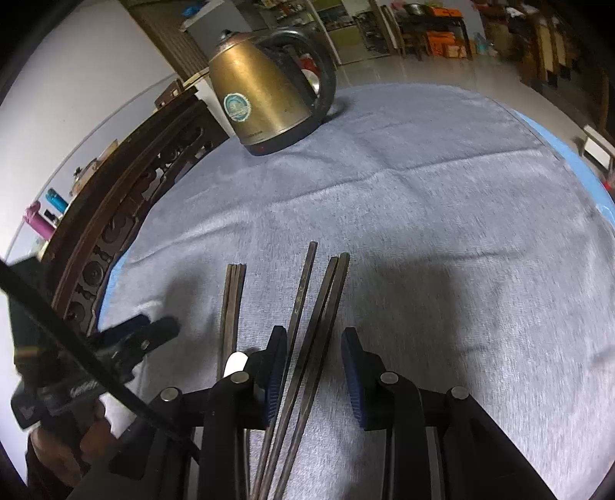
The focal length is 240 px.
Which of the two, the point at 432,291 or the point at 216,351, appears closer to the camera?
the point at 432,291

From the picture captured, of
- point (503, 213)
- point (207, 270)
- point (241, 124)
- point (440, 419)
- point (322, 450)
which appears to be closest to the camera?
point (440, 419)

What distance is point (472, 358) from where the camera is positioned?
11.5cm

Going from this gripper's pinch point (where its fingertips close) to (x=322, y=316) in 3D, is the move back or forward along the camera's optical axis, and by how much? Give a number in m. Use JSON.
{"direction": "forward", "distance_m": 0.044}

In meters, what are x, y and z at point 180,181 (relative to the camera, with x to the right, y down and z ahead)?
(-0.329, -0.225, 0.503)

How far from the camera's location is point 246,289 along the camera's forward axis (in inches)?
8.60

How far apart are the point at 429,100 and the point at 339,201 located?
26.4 cm

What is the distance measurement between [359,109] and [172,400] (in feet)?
1.41

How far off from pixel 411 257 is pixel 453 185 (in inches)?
3.53

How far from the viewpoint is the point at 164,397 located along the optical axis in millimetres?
65

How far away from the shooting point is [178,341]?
225mm

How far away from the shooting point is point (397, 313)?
0.15 meters

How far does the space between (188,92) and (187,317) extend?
2.740 ft

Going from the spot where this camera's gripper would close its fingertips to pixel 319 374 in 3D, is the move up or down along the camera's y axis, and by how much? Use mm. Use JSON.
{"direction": "down", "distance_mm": 36}

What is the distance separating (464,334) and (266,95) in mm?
374

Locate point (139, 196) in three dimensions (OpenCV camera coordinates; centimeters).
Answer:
(-47.3, -20.4, 50.1)

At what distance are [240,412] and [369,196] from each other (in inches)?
8.04

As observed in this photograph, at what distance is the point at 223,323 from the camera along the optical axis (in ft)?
0.68

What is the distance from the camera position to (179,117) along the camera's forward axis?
0.58m

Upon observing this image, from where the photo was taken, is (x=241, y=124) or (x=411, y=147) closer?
(x=411, y=147)

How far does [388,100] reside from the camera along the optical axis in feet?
1.01

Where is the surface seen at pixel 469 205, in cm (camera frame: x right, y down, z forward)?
(13.6, -5.5, 16.3)

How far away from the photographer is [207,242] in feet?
0.95

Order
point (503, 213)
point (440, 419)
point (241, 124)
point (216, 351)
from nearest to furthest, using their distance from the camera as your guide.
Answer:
point (440, 419), point (503, 213), point (216, 351), point (241, 124)

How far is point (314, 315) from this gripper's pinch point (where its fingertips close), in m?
0.05

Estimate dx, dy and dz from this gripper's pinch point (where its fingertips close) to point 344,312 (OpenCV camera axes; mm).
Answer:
(23, -6, 40)

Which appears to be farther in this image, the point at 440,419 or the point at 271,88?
the point at 271,88
